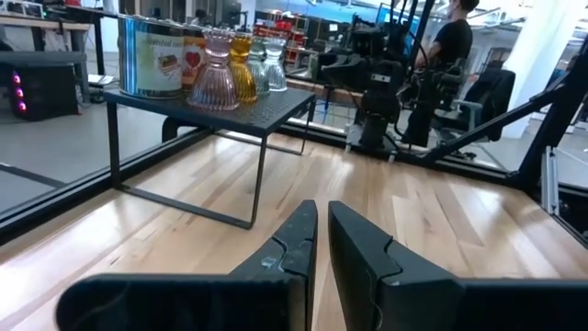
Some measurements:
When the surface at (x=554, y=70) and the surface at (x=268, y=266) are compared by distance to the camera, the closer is the surface at (x=268, y=266).
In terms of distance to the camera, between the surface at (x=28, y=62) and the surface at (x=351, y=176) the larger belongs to the surface at (x=28, y=62).
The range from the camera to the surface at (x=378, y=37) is 55.3 cm.
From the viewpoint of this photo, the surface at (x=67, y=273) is 27.9 cm away.
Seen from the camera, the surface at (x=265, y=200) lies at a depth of 46.4 cm.
